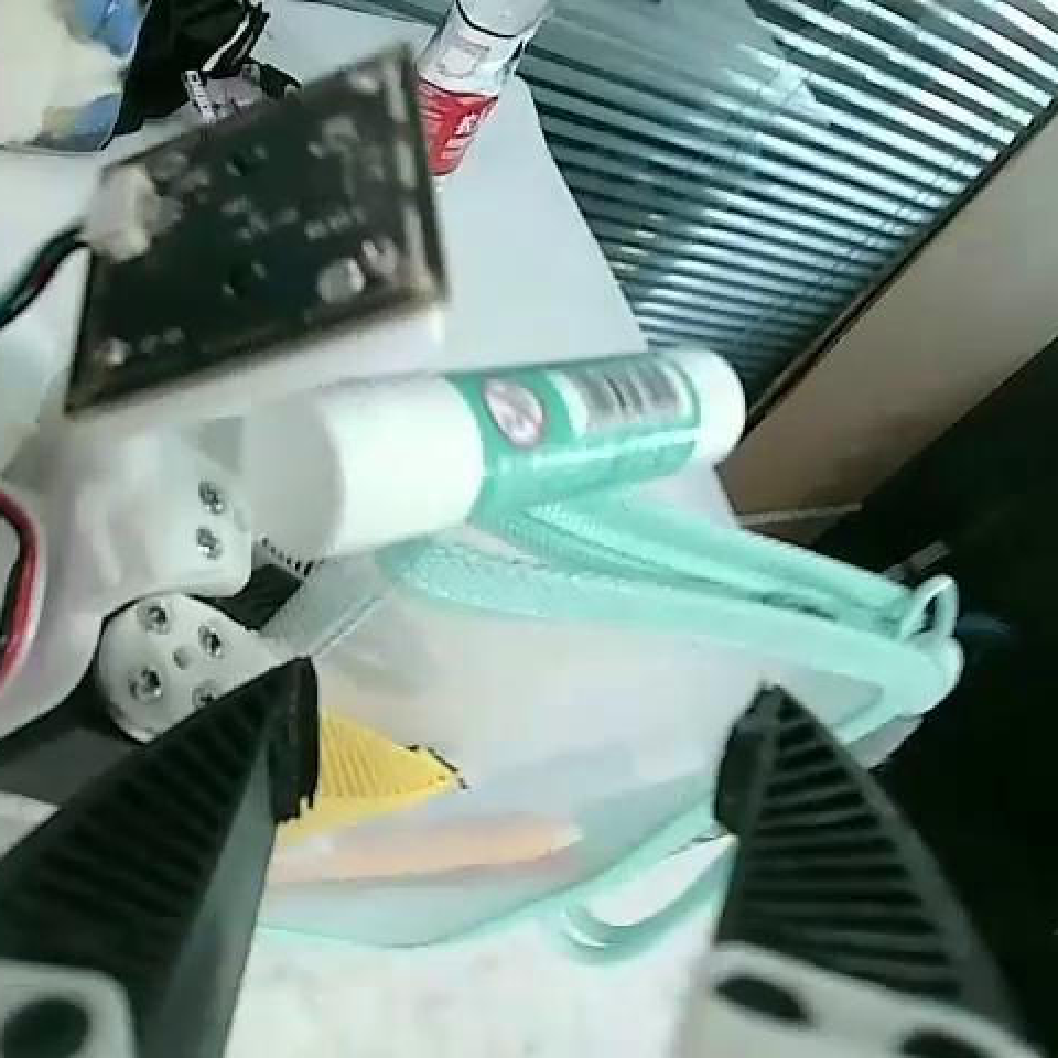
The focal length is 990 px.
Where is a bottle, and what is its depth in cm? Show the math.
Pixel: (468, 65)
Endpoints: (425, 46), (499, 91)
Span in pixels = sqrt((499 - 425)**2 + (91 - 46)**2) = 87 px
Real span ~ 4.4 cm
Depth = focal length * real span / span in pixels = 990 * 4.4 / 87 = 50.1 cm
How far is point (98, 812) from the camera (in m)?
0.103
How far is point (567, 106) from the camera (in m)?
0.845
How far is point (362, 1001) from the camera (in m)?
0.336
